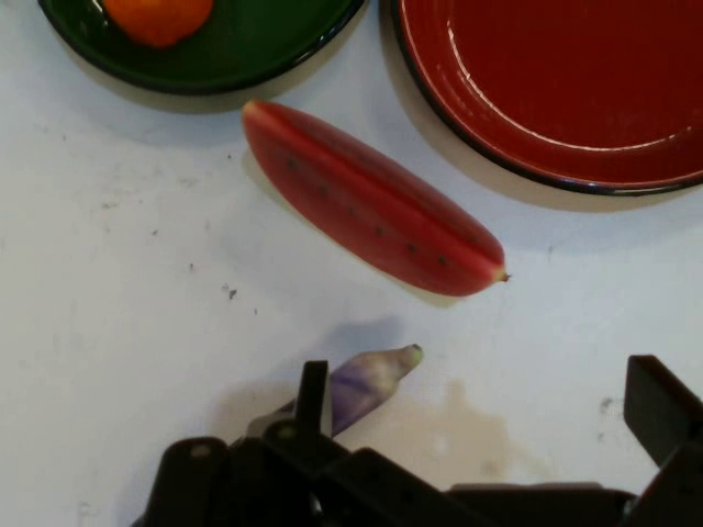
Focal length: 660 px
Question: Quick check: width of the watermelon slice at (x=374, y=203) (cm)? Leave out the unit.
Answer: 6

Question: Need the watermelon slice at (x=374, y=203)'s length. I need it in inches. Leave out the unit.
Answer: 6

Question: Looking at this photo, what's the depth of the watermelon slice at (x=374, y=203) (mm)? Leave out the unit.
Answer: 321

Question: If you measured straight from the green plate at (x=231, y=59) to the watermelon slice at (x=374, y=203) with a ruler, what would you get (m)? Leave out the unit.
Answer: 0.15

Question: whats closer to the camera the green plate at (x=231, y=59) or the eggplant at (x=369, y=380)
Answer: eggplant

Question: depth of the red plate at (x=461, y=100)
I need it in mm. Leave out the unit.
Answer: 375

